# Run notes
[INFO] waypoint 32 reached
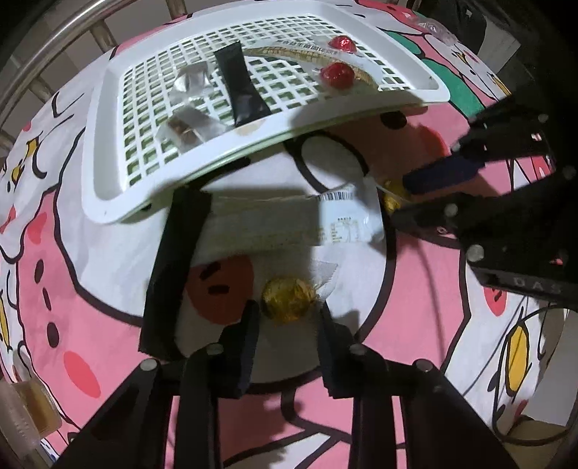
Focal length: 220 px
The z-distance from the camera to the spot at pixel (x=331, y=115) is 0.12 m.
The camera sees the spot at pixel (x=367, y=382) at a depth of 0.06 m.
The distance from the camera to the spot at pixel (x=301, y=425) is 0.10 m.
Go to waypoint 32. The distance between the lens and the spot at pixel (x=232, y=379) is 0.06 m.
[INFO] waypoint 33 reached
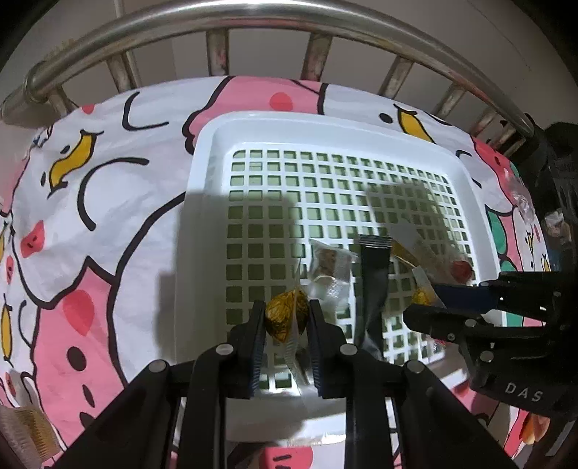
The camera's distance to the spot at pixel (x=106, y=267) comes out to 0.14 m.
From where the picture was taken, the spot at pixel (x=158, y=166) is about 0.18 m away.
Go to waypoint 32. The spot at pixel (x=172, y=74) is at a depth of 0.14 m.
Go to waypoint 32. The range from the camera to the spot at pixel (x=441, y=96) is 0.15 m.
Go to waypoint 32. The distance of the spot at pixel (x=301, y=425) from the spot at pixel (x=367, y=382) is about 0.09 m.
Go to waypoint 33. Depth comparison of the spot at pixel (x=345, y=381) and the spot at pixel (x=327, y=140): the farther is the spot at pixel (x=327, y=140).
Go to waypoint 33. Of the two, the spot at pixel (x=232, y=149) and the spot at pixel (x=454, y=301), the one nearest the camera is the spot at pixel (x=454, y=301).
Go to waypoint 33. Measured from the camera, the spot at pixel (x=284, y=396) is 0.12 m away.
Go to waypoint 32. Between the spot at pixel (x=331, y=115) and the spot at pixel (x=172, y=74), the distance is 0.14 m.
